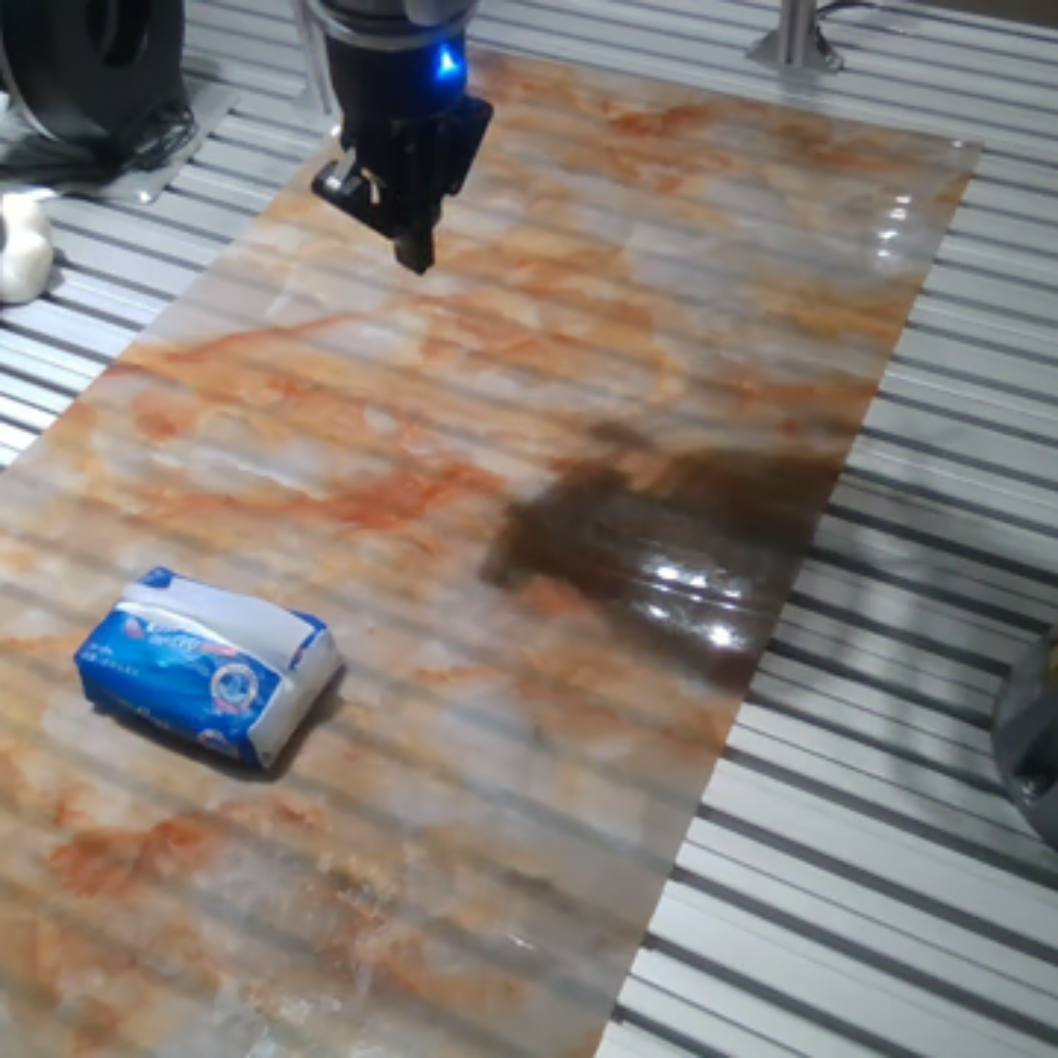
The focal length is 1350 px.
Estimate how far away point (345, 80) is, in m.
0.717
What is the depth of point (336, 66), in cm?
71.5
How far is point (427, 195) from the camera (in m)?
0.805
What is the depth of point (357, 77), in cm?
70.9
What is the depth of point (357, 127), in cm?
73.4
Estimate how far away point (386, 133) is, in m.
0.742
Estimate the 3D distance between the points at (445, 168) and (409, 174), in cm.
3.1
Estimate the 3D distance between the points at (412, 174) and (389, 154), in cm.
2.1
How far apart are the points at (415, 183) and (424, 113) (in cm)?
6.0
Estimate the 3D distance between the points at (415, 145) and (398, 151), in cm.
1.0
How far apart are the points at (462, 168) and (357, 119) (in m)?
0.096
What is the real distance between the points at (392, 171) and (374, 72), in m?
0.072
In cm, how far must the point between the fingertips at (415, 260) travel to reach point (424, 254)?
0.8
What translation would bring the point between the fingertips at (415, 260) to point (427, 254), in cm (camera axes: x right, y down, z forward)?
0.8, -0.3, -0.6
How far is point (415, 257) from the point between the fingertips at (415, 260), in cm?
2.0
